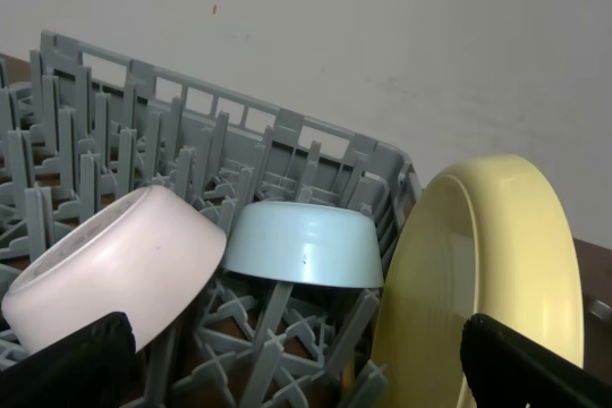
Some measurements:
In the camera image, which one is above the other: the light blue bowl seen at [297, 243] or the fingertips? The light blue bowl seen at [297, 243].
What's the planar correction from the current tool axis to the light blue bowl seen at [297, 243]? Right 0.3 cm; down 4.7 cm.
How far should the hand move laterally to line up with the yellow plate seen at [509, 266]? Right 8.4 cm.
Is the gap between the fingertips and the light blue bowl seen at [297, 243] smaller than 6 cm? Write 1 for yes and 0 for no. 0
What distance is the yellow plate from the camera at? Roughly 14.2 cm.
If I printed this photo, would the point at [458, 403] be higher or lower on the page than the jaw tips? Lower.
